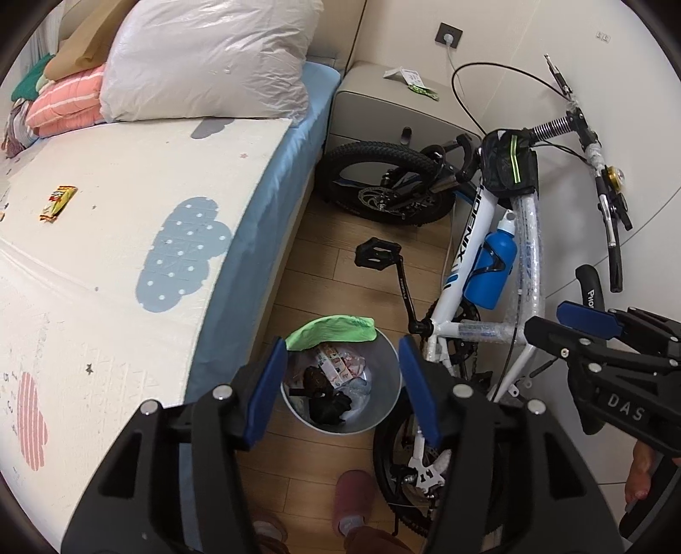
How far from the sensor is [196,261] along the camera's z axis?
256 mm

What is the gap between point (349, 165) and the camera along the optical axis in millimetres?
682

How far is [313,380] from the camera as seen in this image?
62.7cm

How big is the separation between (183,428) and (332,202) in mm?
903

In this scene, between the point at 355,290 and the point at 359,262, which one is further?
the point at 355,290

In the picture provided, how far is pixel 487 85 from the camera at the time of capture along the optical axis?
0.677 meters

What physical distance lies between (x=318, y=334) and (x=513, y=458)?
0.470 meters

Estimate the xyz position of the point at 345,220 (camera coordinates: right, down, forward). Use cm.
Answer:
(1.2, -20.9, 95.0)

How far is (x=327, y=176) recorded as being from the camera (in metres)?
0.744

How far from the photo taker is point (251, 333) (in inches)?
15.86

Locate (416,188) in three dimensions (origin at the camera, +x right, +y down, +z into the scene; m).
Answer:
(0.189, -0.221, 0.615)

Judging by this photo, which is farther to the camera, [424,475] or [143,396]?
[424,475]

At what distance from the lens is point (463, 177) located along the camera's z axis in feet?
1.609

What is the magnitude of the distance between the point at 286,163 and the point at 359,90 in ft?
1.294

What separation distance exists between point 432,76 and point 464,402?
109.1cm

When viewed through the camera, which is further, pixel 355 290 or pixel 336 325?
pixel 355 290

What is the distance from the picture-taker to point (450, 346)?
21.98 inches

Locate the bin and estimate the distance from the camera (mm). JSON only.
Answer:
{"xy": [385, 409], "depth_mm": 443}
